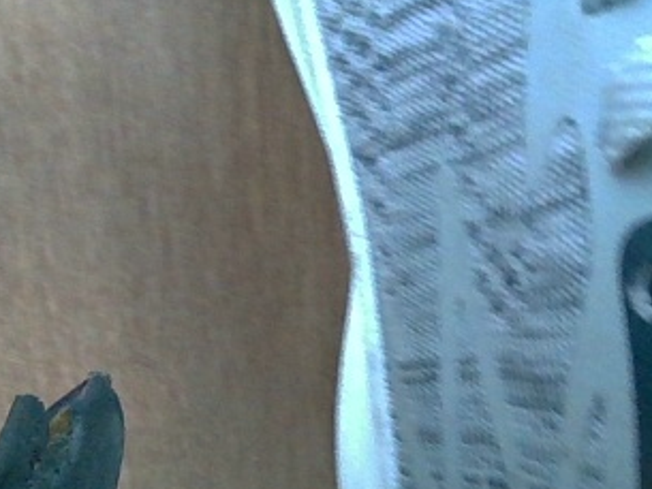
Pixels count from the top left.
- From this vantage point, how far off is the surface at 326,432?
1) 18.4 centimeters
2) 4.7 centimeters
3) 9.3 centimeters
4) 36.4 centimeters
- 1
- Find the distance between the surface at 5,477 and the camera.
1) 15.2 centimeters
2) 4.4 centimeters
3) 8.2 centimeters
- 3
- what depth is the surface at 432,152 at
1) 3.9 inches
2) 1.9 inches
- 1
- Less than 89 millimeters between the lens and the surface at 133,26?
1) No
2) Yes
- 1
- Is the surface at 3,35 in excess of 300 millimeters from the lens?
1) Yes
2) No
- 2
